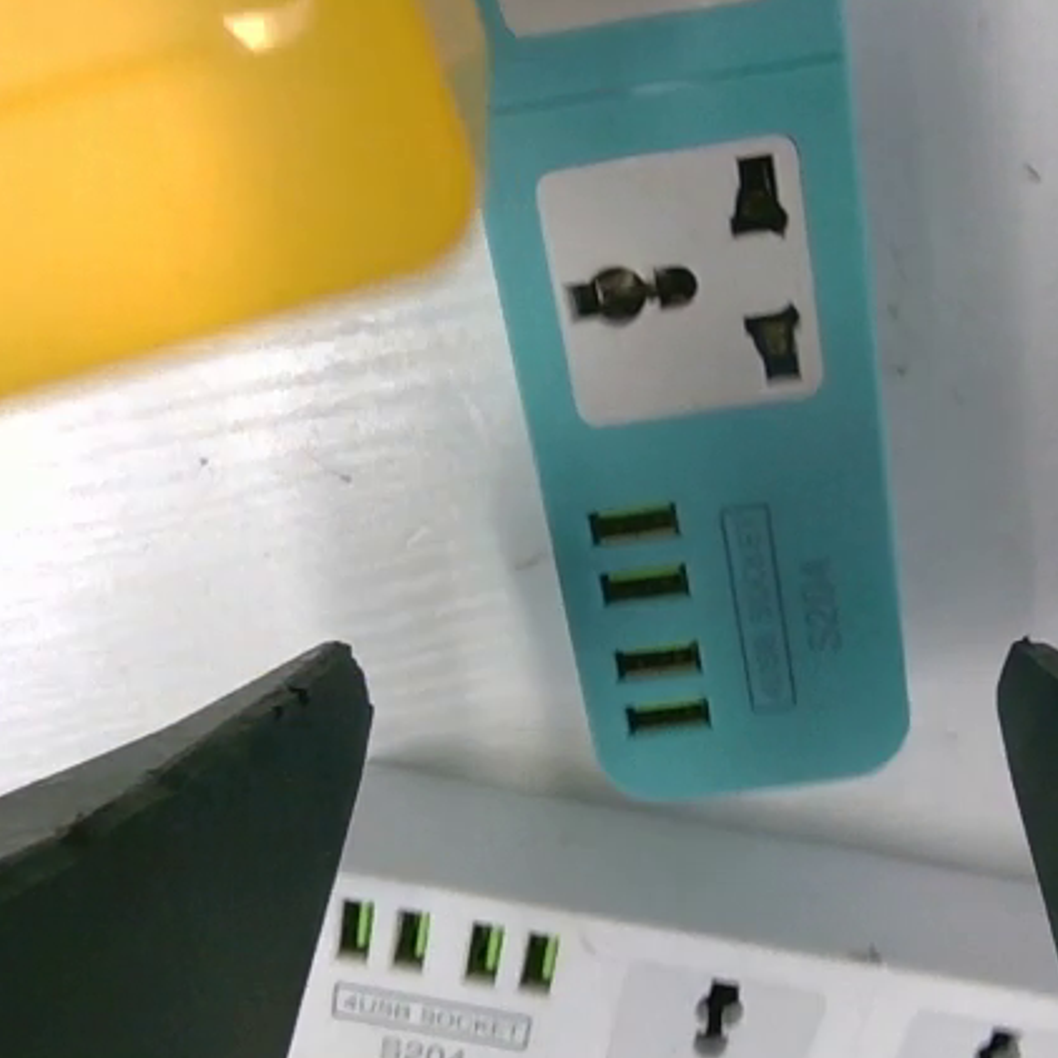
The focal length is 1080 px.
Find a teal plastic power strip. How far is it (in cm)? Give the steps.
Position in the image: (669, 202)
Opposite edges: (516, 369), (873, 333)
Apparent size = √((873 - 516)² + (369 - 333)²) = 359 px
Physical size ≈ 4.8 cm
Depth = focal length × physical size / apparent size = 1080 × 4.8 / 359 = 14.4 cm
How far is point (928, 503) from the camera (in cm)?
18.1
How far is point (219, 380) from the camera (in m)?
0.18
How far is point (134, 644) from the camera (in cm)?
19.4
